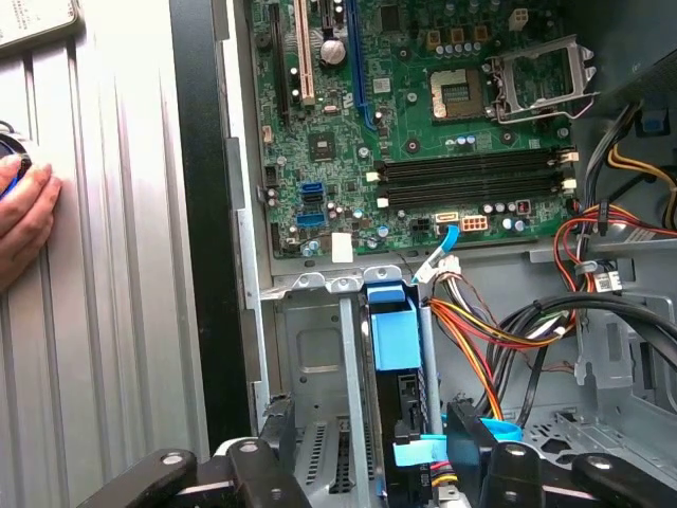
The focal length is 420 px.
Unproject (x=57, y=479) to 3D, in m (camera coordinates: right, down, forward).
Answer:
(-0.243, 0.191, 0.358)

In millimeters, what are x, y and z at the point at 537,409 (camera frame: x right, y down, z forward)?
(164, 123, 342)

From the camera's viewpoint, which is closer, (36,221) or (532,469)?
(532,469)

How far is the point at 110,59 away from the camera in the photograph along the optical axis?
36.4 centimetres

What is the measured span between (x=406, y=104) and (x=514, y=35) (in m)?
0.10

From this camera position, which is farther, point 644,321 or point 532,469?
point 644,321

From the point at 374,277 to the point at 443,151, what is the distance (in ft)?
0.60

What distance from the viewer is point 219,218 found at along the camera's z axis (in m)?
0.18

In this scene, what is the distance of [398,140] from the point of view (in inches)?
13.19

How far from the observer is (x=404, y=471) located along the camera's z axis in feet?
0.64

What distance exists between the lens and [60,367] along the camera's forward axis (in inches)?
14.16

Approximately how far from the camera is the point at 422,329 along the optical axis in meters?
0.20

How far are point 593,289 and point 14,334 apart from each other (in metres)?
0.48

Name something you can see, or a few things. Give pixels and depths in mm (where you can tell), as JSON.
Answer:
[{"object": "disk", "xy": [407, 418]}, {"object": "blue plastic rail", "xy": [390, 323], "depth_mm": 194}]

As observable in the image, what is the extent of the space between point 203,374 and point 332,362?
0.18 metres

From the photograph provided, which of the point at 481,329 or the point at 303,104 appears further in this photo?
the point at 303,104

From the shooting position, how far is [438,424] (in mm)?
202

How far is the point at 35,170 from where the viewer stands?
339mm
